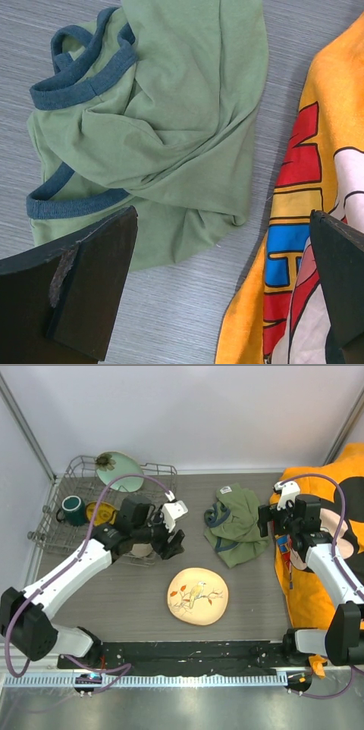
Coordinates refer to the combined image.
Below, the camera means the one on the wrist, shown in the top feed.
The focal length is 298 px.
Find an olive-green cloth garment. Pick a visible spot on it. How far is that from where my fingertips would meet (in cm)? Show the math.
Where the fingertips would meet: pixel (221, 217), depth: about 14.9 cm
Olive-green cloth garment: pixel (158, 129), depth: about 26.4 cm
Forward = object depth - fingertip depth = 26.4 - 14.9 = 11.5 cm
Right of the fingertips: about -5.8 cm
Down from the fingertips: about -6.4 cm
Straight-line distance = sqrt(forward^2 + right^2 + down^2) = sqrt(11.5^2 + (-5.8)^2 + (-6.4)^2) = 14.4 cm
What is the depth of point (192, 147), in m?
0.274
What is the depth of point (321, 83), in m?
0.263
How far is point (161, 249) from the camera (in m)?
0.284
